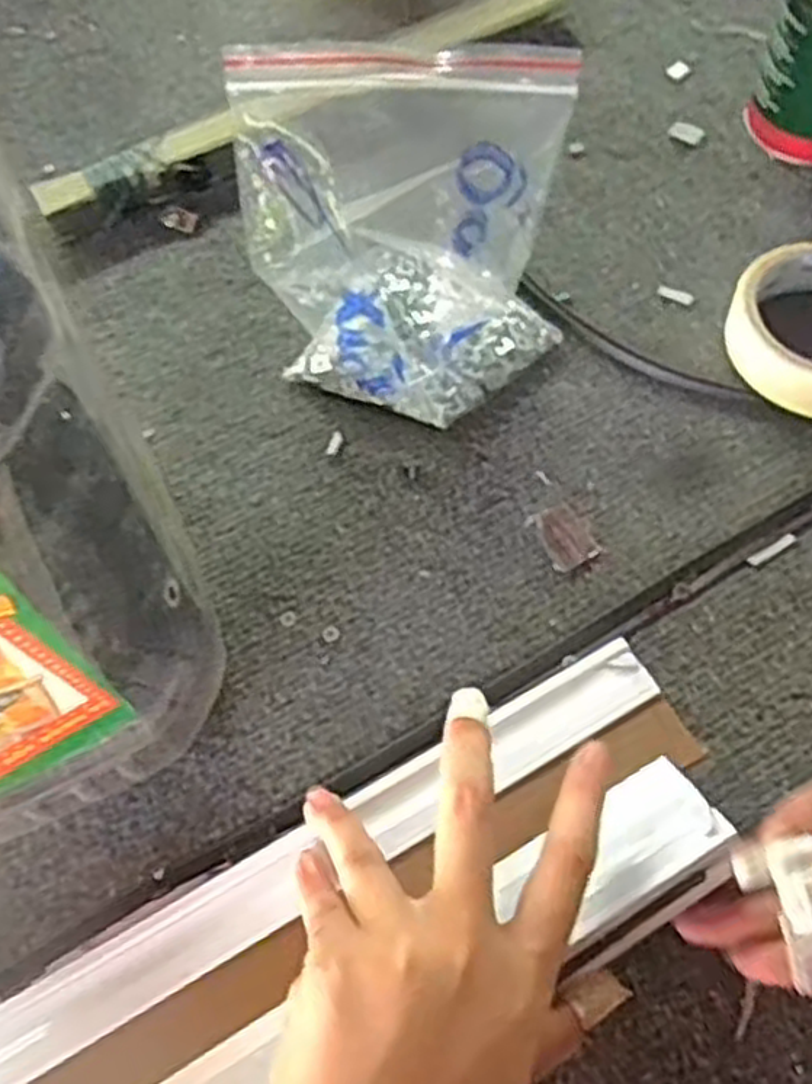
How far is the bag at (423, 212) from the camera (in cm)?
41.1
